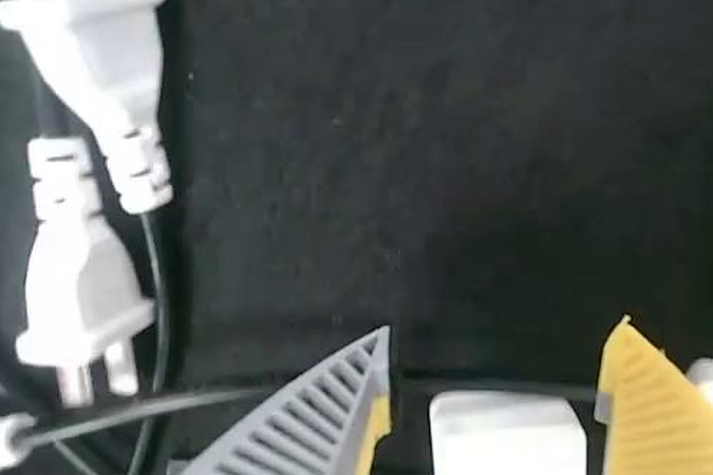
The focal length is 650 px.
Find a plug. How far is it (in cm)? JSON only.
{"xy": [88, 307], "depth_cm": 11.6}
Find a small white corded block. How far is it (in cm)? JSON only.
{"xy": [508, 451], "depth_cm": 12.4}
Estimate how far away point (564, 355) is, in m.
0.14
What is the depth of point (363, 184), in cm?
12.5
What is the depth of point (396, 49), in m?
0.12
